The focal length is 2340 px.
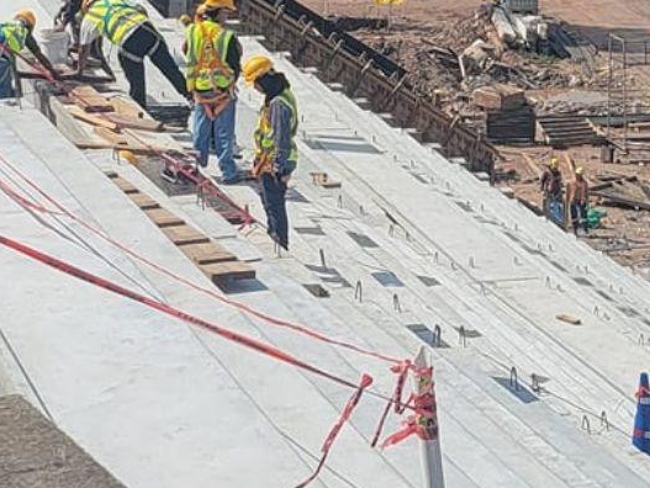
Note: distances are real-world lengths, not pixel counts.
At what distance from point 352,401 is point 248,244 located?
5.11 meters

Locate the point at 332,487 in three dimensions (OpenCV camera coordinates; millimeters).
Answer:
(34, 1050, 10185)

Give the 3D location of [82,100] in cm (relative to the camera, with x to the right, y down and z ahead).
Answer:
(-212, -126, 2061)

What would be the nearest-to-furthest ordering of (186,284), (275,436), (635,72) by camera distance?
(275,436) < (186,284) < (635,72)

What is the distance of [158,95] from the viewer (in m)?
22.5

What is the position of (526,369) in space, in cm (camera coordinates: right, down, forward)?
(143, 89, 1664)

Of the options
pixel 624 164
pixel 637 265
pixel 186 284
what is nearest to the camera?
pixel 186 284

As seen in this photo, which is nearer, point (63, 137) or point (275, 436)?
point (275, 436)

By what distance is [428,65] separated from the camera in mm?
41618

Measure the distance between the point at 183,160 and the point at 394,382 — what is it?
704cm

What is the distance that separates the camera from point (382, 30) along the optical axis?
46.3 m

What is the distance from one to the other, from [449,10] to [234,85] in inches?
1238

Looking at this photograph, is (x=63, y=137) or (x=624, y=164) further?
(x=624, y=164)

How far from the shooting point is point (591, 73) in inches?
1676

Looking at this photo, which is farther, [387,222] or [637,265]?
[637,265]

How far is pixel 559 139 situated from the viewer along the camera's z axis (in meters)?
36.1

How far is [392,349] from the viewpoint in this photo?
13.8 metres

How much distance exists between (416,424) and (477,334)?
828cm

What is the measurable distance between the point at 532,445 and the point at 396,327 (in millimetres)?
2946

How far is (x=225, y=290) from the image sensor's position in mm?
13883

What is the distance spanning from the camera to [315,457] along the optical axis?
34.6 feet

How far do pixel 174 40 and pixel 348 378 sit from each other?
14200 millimetres

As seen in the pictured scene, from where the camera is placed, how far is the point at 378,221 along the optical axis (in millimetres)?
20343
